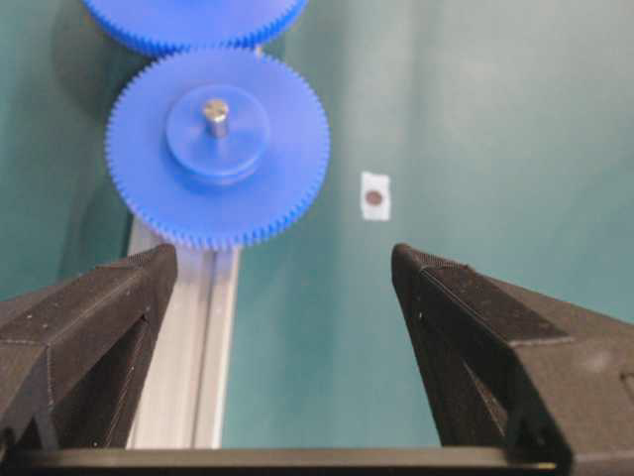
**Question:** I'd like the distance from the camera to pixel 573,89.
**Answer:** 44.2 cm

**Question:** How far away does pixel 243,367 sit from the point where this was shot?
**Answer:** 34.8 cm

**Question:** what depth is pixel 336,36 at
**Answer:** 44.4 cm

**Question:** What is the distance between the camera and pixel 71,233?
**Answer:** 37.4 cm

